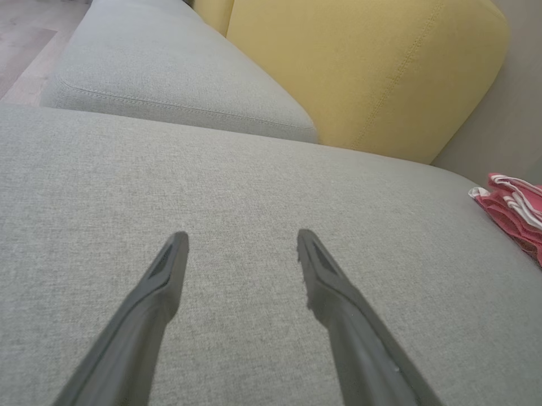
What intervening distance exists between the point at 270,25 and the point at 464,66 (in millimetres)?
663

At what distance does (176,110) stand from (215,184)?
12.25 inches

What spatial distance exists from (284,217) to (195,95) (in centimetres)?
38.3

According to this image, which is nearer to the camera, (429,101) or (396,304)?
(396,304)

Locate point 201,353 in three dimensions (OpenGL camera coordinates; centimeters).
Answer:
(-3.4, -7.4, -12.9)

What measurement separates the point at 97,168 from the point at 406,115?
62.2 cm

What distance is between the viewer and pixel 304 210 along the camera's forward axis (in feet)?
0.83

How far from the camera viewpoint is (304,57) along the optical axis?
31.70 inches

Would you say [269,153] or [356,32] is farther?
[356,32]

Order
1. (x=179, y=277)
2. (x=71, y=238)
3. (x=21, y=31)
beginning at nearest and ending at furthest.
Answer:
(x=179, y=277) → (x=71, y=238) → (x=21, y=31)

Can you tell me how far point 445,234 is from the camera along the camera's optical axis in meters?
0.32

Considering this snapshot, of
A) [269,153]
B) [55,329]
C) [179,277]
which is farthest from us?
[269,153]

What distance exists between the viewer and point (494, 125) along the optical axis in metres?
0.70

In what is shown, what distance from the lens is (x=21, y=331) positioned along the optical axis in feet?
0.34

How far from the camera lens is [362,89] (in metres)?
0.63

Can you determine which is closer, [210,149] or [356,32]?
[210,149]

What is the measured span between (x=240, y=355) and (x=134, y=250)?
0.283 ft

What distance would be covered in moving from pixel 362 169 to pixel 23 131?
385 millimetres

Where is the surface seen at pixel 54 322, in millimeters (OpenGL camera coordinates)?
(-100, -56, -113)

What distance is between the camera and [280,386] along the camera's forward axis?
0.13 m

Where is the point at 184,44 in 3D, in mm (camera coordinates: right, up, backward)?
(-223, 412, -705)

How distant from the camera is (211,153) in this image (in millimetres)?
289

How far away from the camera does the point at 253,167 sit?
29.1 cm
